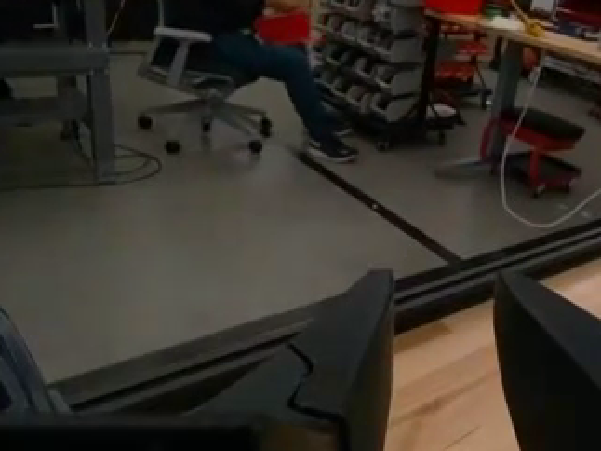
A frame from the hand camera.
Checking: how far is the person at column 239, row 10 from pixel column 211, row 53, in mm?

262 mm

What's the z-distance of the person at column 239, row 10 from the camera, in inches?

119 in

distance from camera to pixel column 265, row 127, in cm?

349 cm

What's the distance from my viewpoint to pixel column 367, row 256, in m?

2.36 m

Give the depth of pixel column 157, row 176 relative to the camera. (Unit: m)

2.86 m

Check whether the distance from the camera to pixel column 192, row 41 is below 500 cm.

Yes

